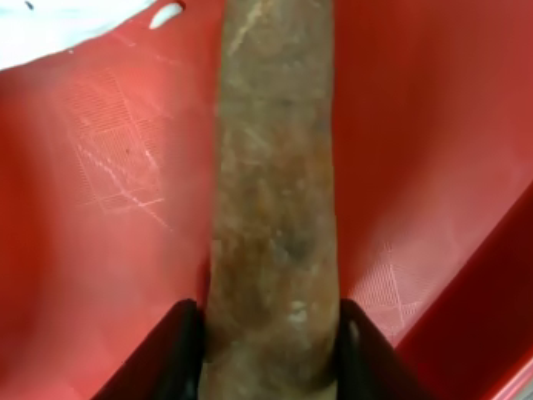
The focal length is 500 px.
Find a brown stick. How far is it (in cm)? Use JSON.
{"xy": [272, 310], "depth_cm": 7.2}
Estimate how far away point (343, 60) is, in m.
0.080
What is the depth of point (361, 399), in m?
0.064
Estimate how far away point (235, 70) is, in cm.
7.1
